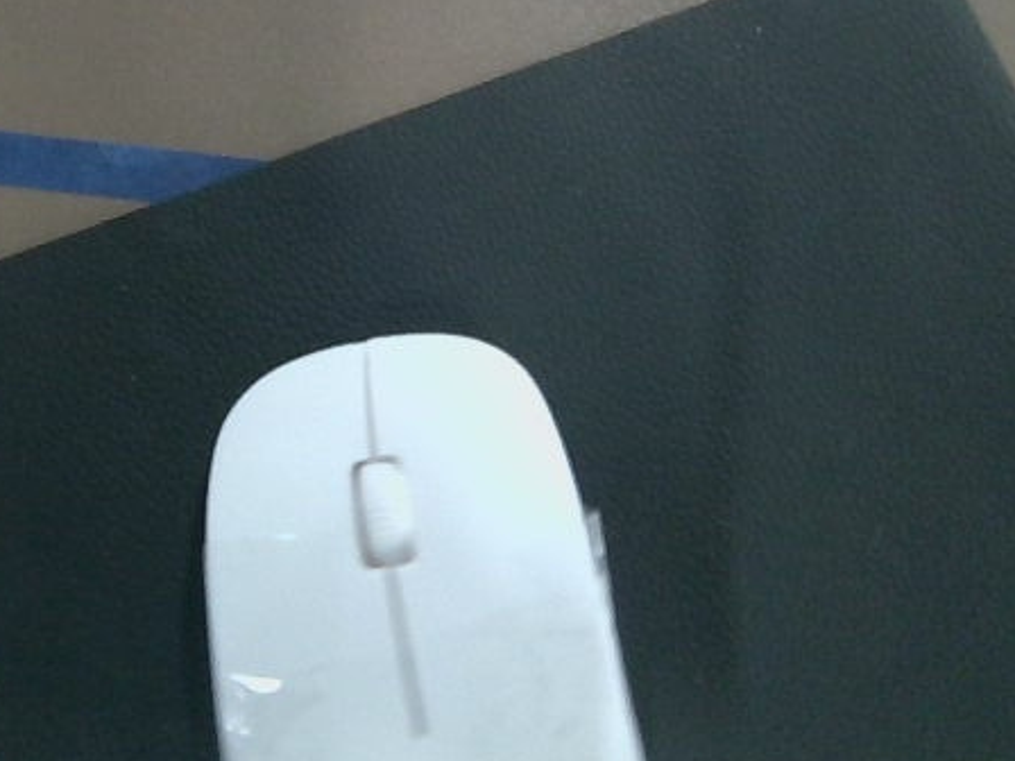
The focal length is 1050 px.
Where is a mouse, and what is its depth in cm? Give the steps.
Location: (408, 605)
Edges: (206, 584), (595, 554)
Span in the image = sqrt((595 - 206)^2 + (584 - 554)^2) = 390 px
Real span ≈ 5.5 cm
Distance from the camera = focal length * real span / span in the image = 1050 * 5.5 / 390 = 14.8 cm
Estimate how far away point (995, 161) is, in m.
0.191
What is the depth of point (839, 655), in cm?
17.4
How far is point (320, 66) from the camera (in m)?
0.194
